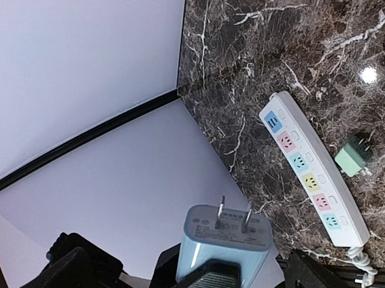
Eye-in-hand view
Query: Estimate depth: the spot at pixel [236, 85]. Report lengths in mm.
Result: ~496 mm.
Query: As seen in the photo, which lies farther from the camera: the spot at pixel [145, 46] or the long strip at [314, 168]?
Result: The spot at pixel [145, 46].
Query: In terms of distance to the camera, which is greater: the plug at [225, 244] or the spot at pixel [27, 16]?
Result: The spot at pixel [27, 16].
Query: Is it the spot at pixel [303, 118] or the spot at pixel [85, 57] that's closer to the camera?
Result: The spot at pixel [303, 118].
